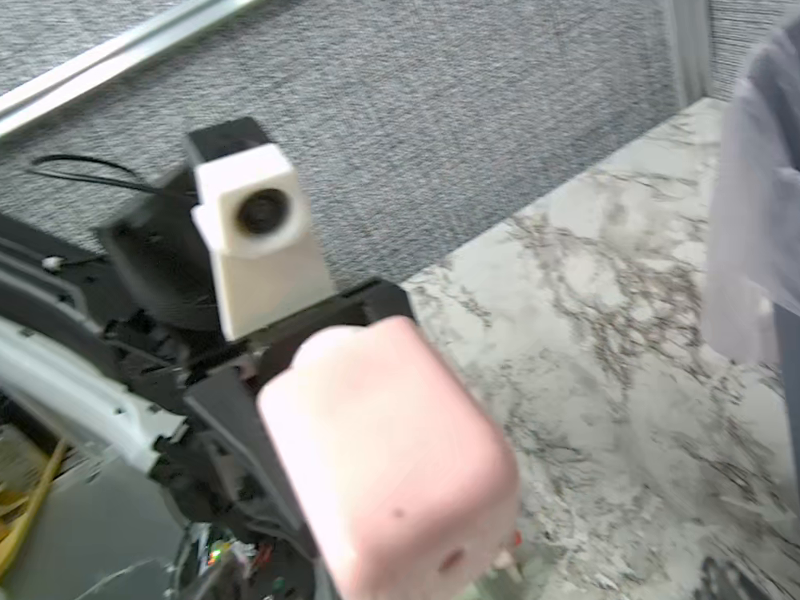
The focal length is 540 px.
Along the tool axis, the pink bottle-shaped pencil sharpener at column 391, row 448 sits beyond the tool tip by 4 cm.
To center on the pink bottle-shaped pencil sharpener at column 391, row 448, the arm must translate left.
